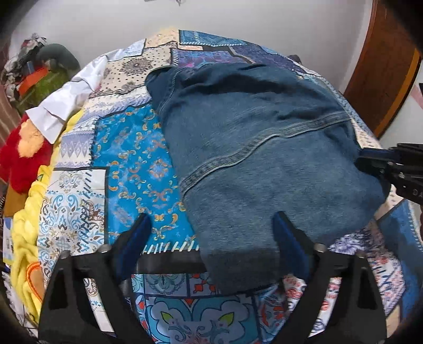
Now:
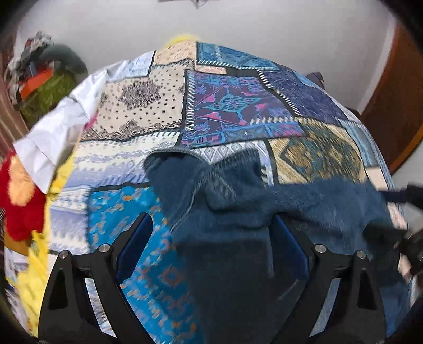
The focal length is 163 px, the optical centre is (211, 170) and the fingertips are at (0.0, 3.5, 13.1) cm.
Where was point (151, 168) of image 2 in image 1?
[149, 81]
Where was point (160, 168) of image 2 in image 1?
[156, 80]
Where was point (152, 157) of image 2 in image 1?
[151, 75]
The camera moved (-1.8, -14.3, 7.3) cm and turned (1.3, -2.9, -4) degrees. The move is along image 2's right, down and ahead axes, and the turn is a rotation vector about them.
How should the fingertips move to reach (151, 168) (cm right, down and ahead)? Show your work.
In image 1: (149, 81)
Lens distortion: too large to triangulate
Estimated depth ≈ 16.6 cm
Right of the camera ≈ -6.5 cm
Down from the camera ≈ -0.1 cm
Offset = (right, down, depth) - fingertips = (-6.5, -0.1, 16.6) - (0.0, 3.5, 13.1) = (-6.5, -3.6, 3.5) cm
If I closed now, would that point be between the fingertips? no
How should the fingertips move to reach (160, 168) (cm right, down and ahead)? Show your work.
In image 1: (156, 80)
Lens distortion: too large to triangulate
Estimated depth ≈ 16.1 cm
Right of the camera ≈ -5.3 cm
Down from the camera ≈ -0.2 cm
Offset = (right, down, depth) - fingertips = (-5.3, -0.2, 16.1) - (0.0, 3.5, 13.1) = (-5.3, -3.7, 3.0) cm
If I closed now, would that point be between the fingertips? no
